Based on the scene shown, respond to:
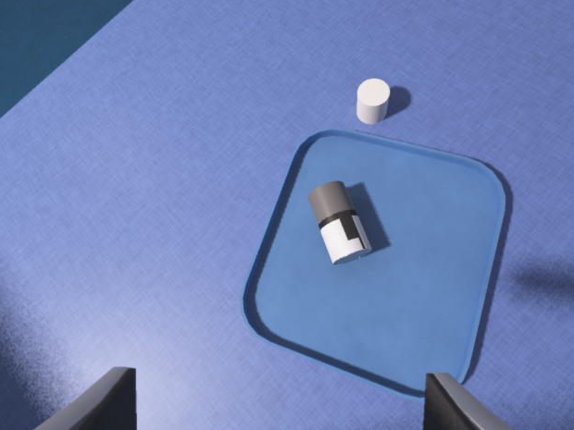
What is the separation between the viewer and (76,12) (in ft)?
4.593

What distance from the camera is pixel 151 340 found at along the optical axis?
329mm

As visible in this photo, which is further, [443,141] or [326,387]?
[443,141]

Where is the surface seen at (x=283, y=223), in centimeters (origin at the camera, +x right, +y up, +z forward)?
(-0.3, -0.7, 33.8)

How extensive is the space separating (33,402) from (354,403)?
27.4cm

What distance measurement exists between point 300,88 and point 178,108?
128mm

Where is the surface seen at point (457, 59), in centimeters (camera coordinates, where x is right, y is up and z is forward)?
(16.2, 14.8, 36.3)

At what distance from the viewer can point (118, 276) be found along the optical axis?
351 mm

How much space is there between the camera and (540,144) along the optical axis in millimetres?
327

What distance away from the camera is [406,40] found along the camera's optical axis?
0.378 meters

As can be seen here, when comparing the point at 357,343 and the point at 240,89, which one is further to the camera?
the point at 240,89

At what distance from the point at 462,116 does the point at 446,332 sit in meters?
0.191

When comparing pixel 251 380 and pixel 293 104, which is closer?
pixel 251 380

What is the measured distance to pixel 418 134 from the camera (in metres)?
0.347

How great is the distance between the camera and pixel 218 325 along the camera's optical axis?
32.4cm

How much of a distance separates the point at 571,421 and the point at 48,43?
1.713 meters

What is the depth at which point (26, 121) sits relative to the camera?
42.2cm
